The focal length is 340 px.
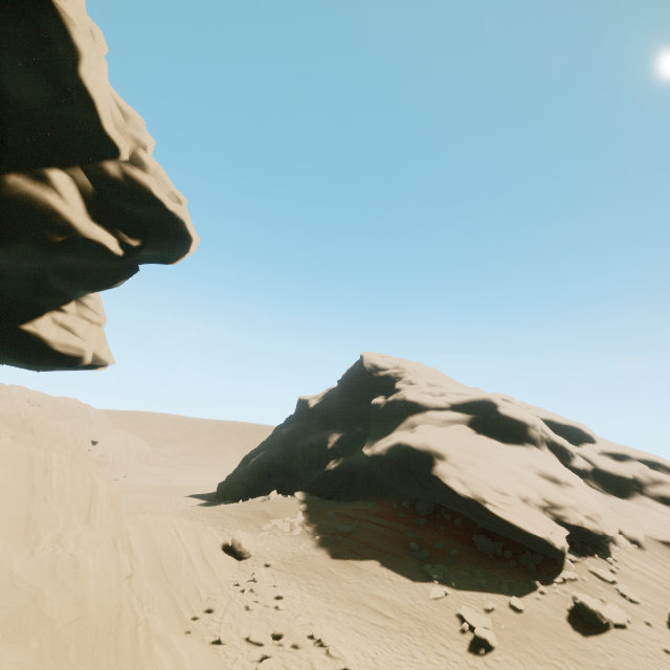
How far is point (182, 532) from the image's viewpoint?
19.8 m

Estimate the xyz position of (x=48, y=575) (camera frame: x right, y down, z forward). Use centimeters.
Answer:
(-775, 651, 907)

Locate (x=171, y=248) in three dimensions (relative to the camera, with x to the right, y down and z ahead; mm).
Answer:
(-5005, -2639, 10234)

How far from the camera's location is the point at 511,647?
1330 centimetres

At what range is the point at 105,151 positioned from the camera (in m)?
7.34

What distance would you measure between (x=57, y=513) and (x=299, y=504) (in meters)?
20.2

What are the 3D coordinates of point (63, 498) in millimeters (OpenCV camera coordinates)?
(-10802, 6514, 13320)

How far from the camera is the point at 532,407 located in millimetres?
34688

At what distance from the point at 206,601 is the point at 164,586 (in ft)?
6.59

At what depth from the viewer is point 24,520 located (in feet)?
35.2

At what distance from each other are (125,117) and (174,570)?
1866 centimetres

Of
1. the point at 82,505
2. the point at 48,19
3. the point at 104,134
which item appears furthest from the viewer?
the point at 82,505

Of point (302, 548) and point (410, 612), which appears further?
point (302, 548)

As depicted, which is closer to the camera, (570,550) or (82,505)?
(82,505)

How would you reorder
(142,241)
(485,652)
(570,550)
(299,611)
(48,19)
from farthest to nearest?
(570,550) > (299,611) > (485,652) > (142,241) > (48,19)

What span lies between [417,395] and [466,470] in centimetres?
1382

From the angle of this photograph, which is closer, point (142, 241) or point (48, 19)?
point (48, 19)

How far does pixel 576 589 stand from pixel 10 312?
83.8ft

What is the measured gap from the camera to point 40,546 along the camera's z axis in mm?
10172

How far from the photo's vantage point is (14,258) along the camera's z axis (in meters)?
7.37

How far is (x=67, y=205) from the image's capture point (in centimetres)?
719

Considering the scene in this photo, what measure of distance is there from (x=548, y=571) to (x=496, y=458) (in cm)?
813

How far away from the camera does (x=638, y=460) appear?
3153 centimetres
